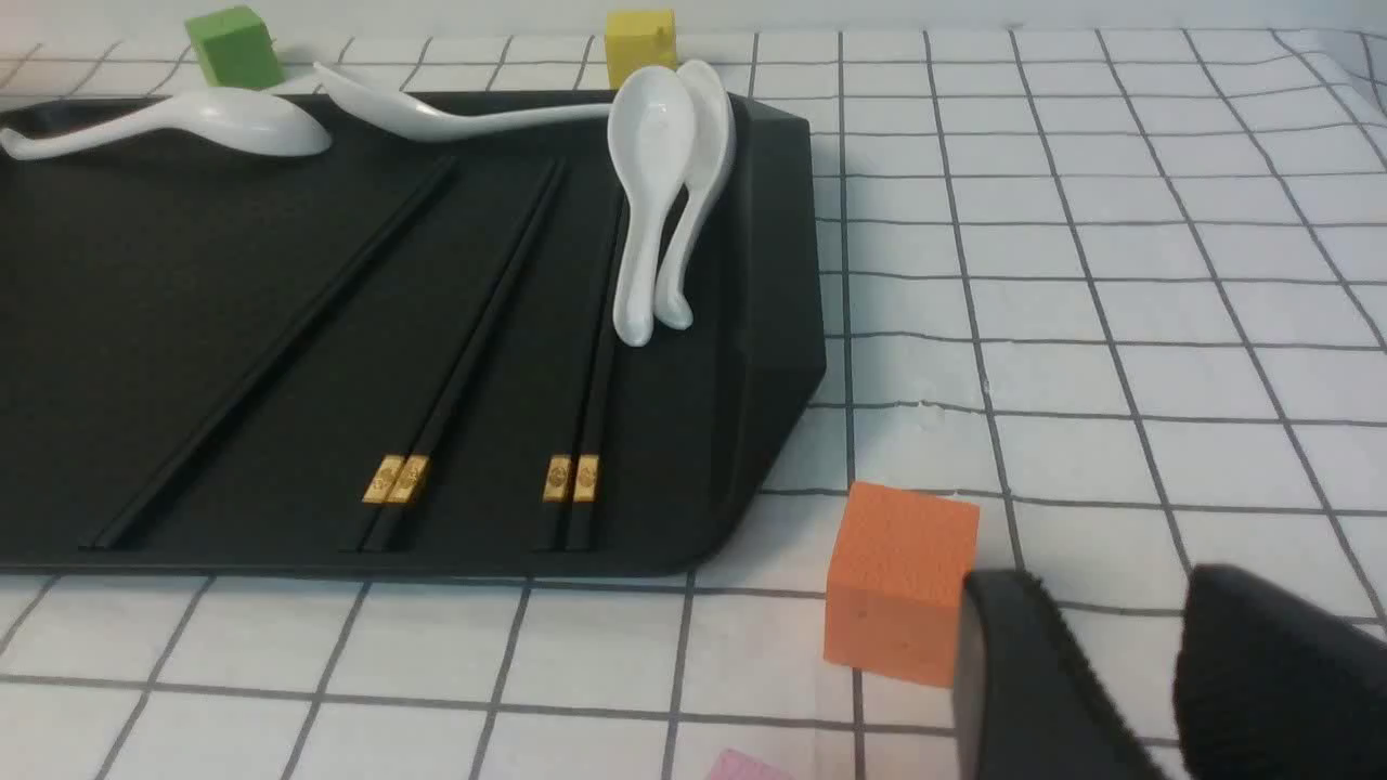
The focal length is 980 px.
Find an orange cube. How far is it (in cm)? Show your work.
Location: (901, 584)
Edge pixels: (881, 675), (914, 492)
Apparent span = √((914 - 881)² + (675 - 492)²) = 186 px
Real span ≈ 4.7 cm
Depth = focal length × real span / apparent span = 980 × 4.7 / 186 = 24.8 cm
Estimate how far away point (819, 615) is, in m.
0.264
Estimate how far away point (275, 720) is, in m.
0.249
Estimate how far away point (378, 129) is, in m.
0.470
